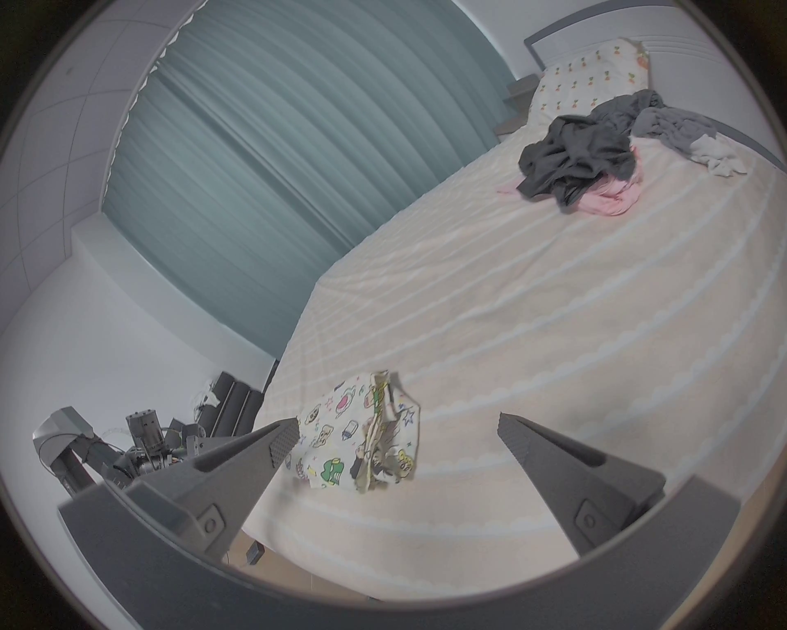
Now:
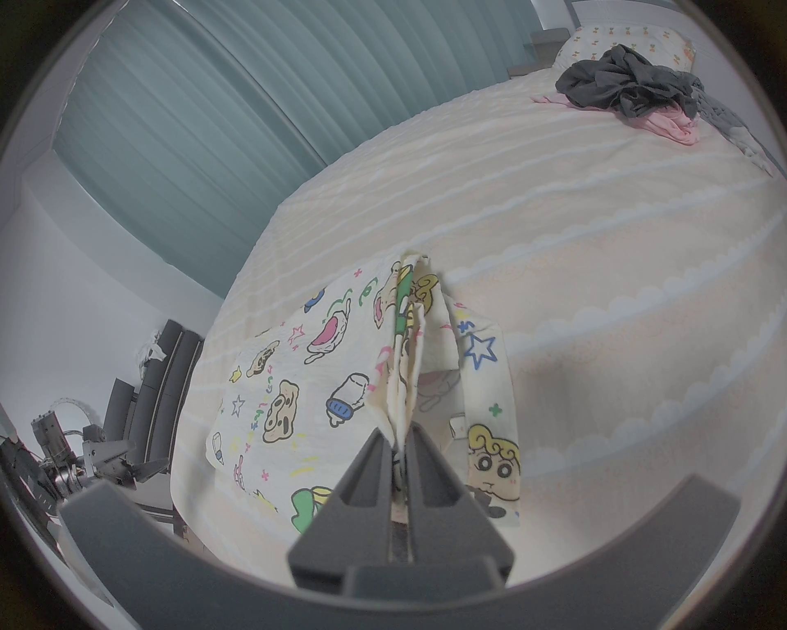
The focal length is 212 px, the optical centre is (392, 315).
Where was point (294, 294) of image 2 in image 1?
[332, 375]
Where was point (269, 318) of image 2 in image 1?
[316, 389]
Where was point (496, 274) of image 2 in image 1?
[425, 378]
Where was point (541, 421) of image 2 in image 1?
[426, 451]
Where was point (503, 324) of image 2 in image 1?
[421, 405]
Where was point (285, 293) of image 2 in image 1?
[326, 373]
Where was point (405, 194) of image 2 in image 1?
[396, 307]
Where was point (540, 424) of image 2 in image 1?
[425, 452]
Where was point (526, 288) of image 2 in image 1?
[434, 388]
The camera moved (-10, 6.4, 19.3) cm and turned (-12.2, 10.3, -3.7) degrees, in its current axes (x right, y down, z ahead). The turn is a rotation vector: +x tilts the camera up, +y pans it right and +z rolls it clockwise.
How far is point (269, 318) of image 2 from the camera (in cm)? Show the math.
In image 1: (316, 389)
Lens distortion: too large to triangulate
Estimated depth ≈ 34.1 cm
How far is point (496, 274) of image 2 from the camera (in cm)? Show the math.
In image 1: (425, 378)
Lens distortion: too large to triangulate
Estimated depth ≈ 16.4 cm
